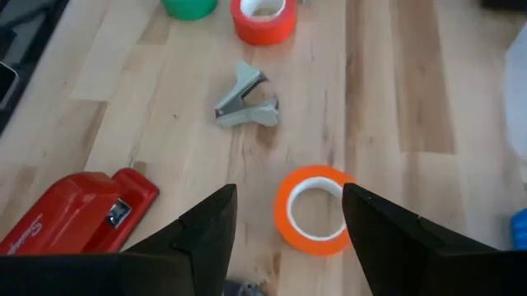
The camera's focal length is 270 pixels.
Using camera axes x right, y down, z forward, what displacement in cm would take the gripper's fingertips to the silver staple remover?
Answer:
(-3.9, -4.6, 11.3)
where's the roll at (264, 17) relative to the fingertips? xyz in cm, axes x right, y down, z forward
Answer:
(-1.5, -14.0, 14.0)
